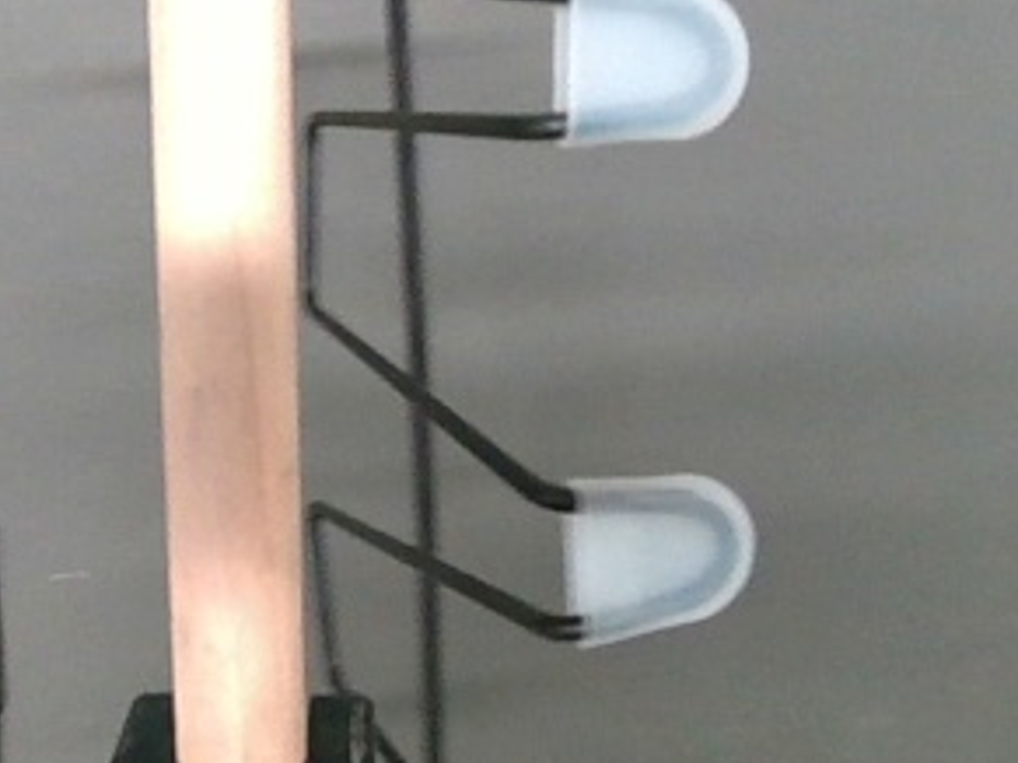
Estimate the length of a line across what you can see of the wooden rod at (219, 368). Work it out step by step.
True span ≈ 1.3 cm
Edge pixels: (163, 370), (296, 367)
Span in pixels = √((296 - 163)² + (370 - 367)²) = 133 px
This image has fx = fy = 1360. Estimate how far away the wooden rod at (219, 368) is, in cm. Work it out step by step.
Distance from the camera = focal length · true span / span in pixels = 1360 · 1.3 / 133 = 13.3 cm
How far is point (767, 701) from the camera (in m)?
0.537
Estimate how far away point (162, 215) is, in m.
0.131
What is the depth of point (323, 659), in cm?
52.7
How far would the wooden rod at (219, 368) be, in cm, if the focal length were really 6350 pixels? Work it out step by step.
Distance from the camera = focal length · true span / span in pixels = 6350 · 1.3 / 133 = 62.1 cm
